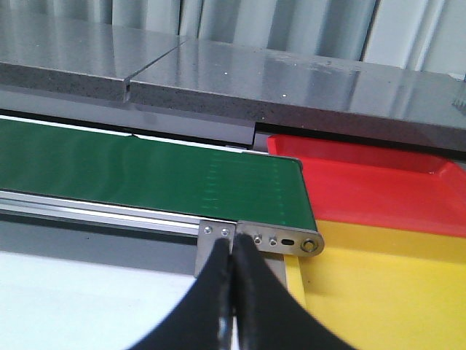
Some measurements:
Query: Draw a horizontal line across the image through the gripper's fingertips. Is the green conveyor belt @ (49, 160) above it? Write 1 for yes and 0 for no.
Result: 1
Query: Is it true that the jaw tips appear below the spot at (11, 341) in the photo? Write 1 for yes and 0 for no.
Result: 0
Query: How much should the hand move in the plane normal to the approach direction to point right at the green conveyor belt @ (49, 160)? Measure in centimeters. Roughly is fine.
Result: Left by 19 cm and down by 6 cm
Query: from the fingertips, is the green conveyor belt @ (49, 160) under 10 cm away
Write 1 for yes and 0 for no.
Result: 0
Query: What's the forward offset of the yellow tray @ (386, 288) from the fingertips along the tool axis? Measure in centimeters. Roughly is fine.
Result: ~20 cm
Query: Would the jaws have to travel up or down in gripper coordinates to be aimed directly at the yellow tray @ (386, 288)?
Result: Down
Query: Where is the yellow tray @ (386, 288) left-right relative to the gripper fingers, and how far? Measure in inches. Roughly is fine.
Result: Right by 6 in
